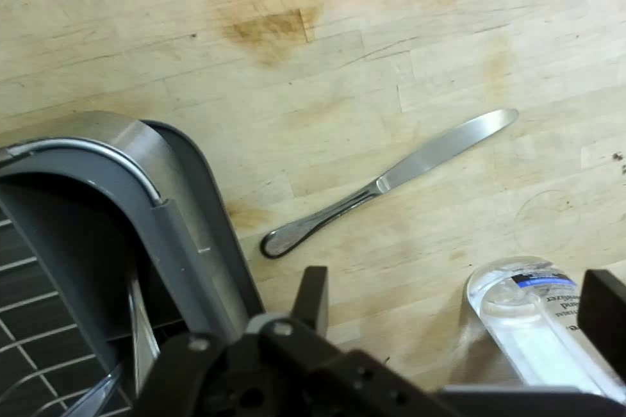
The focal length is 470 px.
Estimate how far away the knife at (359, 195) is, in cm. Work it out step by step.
Physical size ≈ 24.9 cm
Edges: (261, 252), (511, 109)
Apparent size = √((511 - 261)² + (252 - 109)²) = 288 px
Depth = focal length · physical size / apparent size = 470 · 24.9 / 288 = 40.6 cm
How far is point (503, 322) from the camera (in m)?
0.427
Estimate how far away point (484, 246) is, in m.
0.455
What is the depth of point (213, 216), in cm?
34.4
